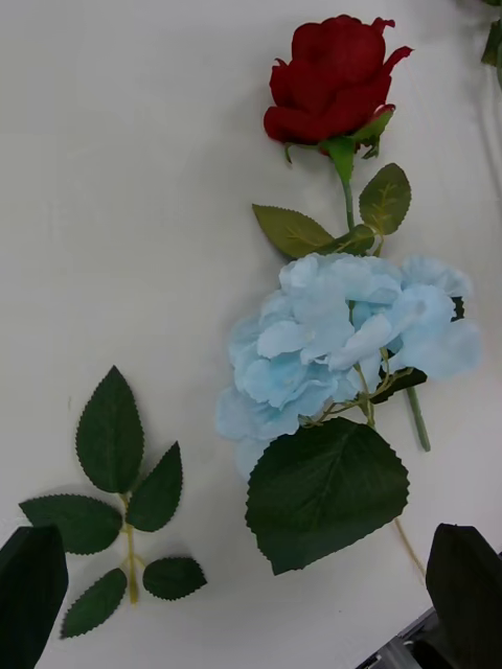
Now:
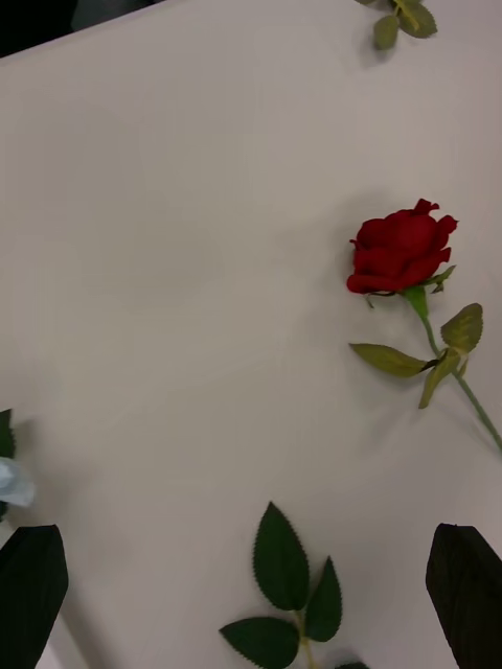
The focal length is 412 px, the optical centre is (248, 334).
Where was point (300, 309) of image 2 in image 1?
[198, 142]
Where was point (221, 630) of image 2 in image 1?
[21, 504]
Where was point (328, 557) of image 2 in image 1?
[176, 443]
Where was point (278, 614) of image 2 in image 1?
[99, 495]
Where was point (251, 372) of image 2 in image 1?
[117, 204]
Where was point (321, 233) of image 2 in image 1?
[246, 53]
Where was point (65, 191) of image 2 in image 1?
out of view
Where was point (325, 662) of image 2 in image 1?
[148, 553]
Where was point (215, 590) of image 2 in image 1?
[23, 457]
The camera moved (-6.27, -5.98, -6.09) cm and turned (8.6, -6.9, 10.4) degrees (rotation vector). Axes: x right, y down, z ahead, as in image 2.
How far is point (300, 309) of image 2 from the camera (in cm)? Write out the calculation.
Same point in image 1: (198, 142)
Lens distortion: small
Corrected for the turn = (198, 142) rotated by (-8.6, 6.9, -10.4) degrees = (223, 221)
Parallax in y = 221 - 309 = -88 px
Pixels from centre = 221 - 334 = -113 px
Depth = (focal length · move down - pixels from centre · move ahead) / parallax = (412 · (-5.98) - (-113) · (-6.09)) / (-88) = (-2463.76 - 688.17) / (-88) = -3151.93 / (-88) = 35.8 cm
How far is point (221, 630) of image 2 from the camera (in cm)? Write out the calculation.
Same point in image 1: (21, 504)
Lens distortion: too large to triangulate
Estimated depth ≈ 29.8 cm
